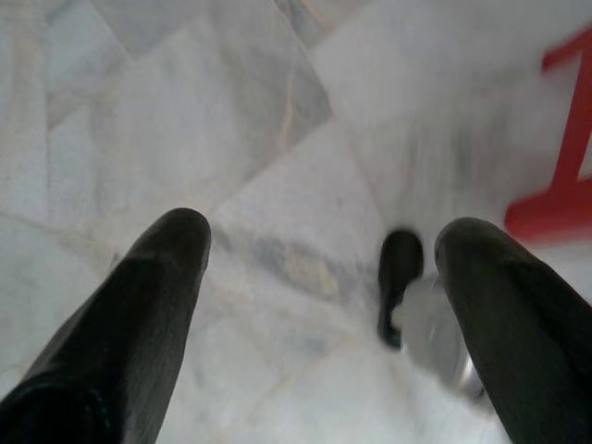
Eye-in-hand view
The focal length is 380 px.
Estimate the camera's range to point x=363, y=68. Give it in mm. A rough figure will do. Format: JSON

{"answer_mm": 678}

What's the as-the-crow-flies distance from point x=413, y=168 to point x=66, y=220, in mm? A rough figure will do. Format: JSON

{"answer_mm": 666}

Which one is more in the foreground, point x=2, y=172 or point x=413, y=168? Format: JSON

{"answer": "point x=413, y=168"}

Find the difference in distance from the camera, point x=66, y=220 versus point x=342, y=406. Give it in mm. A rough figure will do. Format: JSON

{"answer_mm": 98}

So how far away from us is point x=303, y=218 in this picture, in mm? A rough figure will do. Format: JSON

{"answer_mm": 663}

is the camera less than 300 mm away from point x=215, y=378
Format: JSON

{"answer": false}

